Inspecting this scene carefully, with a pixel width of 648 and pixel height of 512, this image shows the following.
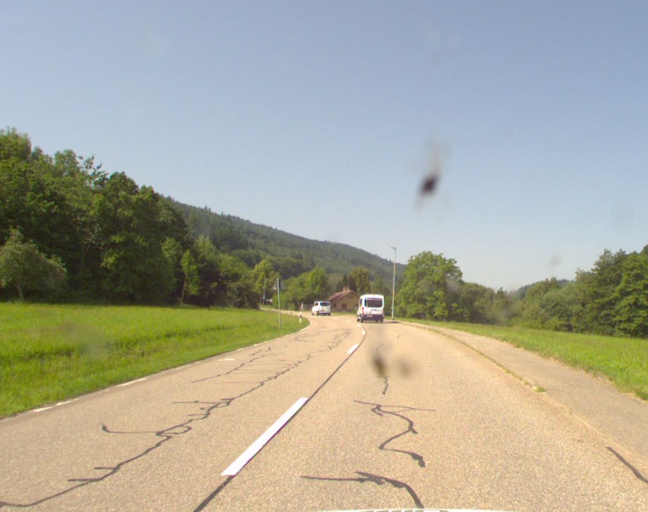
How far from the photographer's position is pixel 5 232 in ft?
190

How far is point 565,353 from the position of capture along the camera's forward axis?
12.8 m

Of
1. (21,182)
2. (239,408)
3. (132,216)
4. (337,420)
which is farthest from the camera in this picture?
(132,216)

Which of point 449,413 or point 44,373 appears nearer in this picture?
point 449,413

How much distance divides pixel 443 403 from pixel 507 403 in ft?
3.05

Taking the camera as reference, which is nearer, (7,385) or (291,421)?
(291,421)

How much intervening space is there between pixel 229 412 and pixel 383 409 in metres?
2.12

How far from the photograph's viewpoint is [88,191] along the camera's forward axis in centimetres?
6567

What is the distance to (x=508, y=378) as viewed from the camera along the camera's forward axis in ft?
34.5

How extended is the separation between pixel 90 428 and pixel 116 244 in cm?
6296

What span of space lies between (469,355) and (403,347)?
12.0 feet

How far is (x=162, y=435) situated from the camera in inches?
260

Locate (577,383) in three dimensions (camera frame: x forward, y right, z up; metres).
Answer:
(9.36, 4.50, -2.22)

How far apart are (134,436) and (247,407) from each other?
1.85 metres

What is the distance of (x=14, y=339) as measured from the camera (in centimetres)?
1303

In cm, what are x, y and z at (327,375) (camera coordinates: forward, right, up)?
(1161, 13, -243)

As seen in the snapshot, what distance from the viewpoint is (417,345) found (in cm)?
1990

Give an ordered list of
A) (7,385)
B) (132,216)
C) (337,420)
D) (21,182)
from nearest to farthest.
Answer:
(337,420) < (7,385) < (21,182) < (132,216)

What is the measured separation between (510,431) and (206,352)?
37.9ft

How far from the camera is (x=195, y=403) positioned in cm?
890

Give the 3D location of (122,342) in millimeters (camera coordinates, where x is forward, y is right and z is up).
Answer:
(15604, -5158, -2309)

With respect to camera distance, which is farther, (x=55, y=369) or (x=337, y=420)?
(x=55, y=369)

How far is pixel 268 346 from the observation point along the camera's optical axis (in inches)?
785
